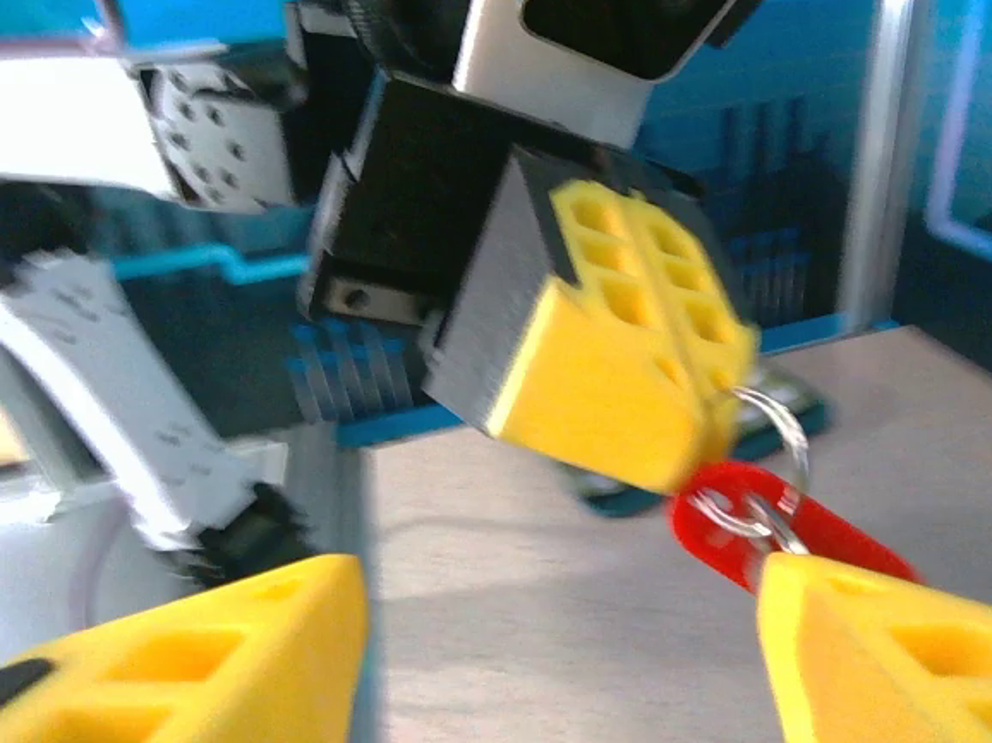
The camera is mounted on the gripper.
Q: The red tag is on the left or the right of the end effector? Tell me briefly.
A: I'm going with right.
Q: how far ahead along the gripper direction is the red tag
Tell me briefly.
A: 0.4 in more.
